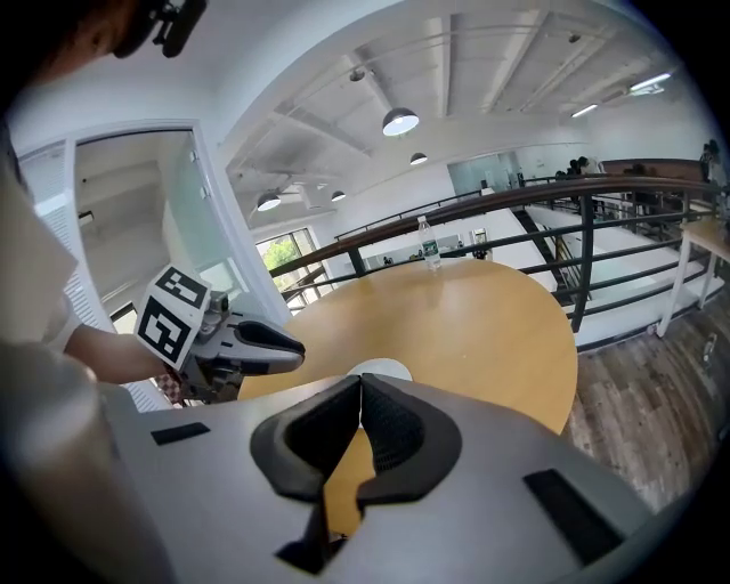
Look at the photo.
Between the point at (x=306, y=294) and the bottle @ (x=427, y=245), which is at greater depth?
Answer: The point at (x=306, y=294).
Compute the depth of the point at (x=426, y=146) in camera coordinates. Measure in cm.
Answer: 458.0 cm.
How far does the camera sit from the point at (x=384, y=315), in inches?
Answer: 21.2 in.
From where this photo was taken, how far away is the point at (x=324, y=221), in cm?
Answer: 660.7 cm.
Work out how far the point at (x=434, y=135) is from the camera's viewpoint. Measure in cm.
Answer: 429.9 cm.
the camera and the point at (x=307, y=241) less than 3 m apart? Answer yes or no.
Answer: No.
